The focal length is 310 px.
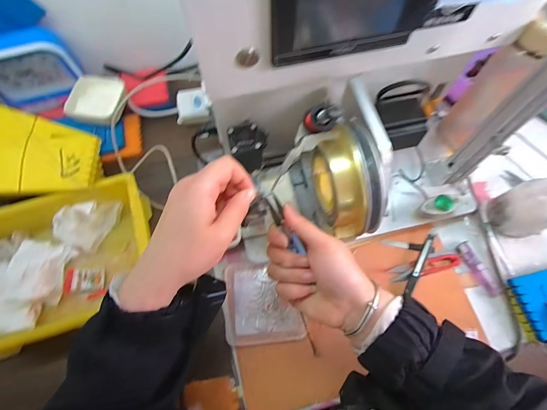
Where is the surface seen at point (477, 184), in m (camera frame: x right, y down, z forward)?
(0.329, -0.034, 0.494)

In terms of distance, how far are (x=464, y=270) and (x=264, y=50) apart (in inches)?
15.55

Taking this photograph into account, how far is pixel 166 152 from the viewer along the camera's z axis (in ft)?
1.442

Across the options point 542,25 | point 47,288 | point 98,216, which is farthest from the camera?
point 98,216

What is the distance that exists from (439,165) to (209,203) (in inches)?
13.98

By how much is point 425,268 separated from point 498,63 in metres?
0.279

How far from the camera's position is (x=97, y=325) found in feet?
0.843

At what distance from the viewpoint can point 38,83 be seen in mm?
530

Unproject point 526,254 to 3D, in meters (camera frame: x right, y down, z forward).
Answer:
(0.368, 0.073, 0.447)

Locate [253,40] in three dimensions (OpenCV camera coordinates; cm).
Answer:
(-1.8, -14.7, 27.5)

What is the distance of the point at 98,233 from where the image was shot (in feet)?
1.483

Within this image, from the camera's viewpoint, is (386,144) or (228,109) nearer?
(386,144)

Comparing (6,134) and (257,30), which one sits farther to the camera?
(6,134)

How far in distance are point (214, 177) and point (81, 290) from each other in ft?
0.961

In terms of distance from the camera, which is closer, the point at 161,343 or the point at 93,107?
the point at 161,343

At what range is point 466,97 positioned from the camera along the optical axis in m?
0.446

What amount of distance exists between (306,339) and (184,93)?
433 mm

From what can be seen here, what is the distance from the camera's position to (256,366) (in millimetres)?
394

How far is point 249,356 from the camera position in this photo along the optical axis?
0.396 meters

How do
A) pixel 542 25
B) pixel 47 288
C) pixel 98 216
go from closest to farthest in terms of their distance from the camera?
pixel 542 25 < pixel 47 288 < pixel 98 216

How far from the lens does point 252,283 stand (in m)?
0.432

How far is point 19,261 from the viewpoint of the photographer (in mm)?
410

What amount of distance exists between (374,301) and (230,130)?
272mm
